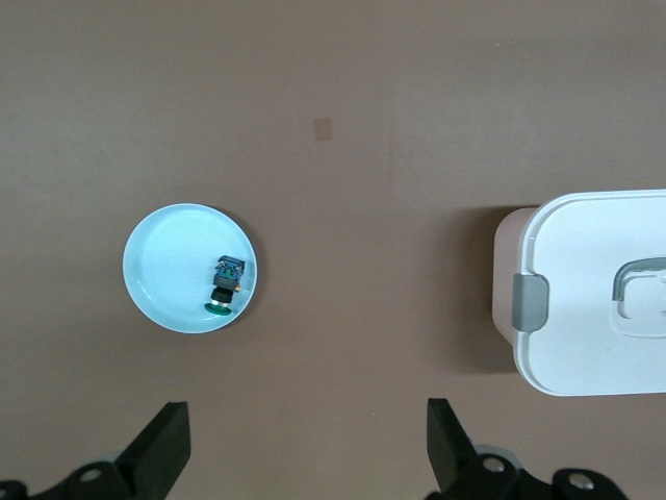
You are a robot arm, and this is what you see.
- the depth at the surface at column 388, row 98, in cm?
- 55 centimetres
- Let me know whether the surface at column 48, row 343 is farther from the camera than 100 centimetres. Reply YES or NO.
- NO
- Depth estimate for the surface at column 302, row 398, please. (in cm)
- 61 centimetres
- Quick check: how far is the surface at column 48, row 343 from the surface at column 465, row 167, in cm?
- 66 centimetres
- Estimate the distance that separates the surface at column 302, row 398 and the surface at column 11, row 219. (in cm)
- 49 centimetres
